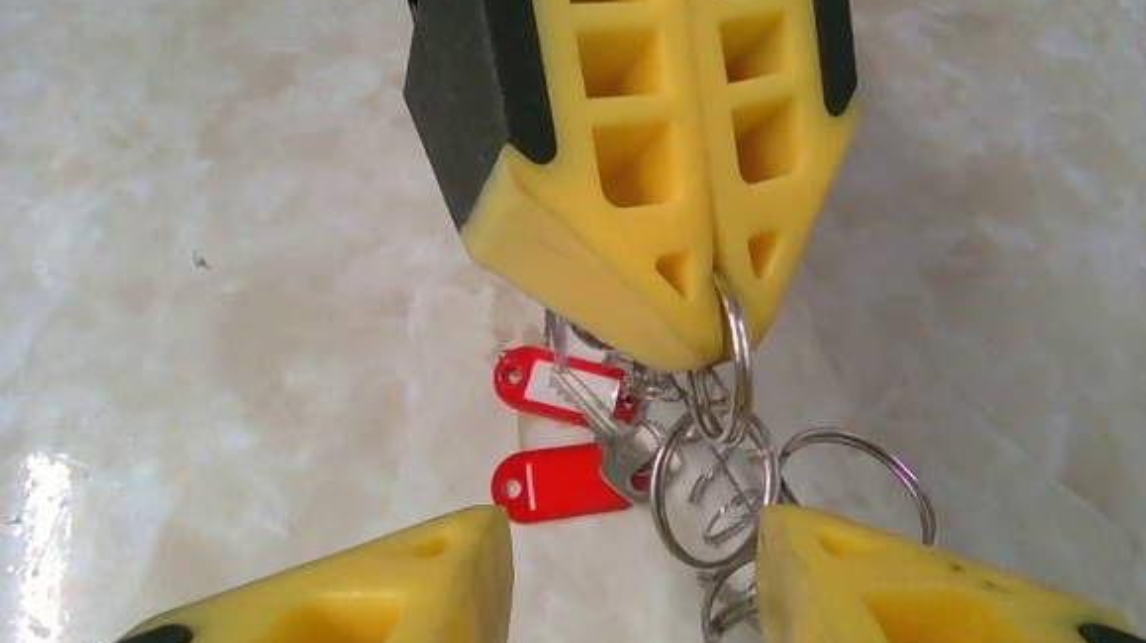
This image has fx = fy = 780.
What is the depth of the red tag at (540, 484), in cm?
24.1
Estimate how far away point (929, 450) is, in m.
0.267
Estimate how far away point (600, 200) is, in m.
0.091
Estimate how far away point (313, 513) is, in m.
0.231
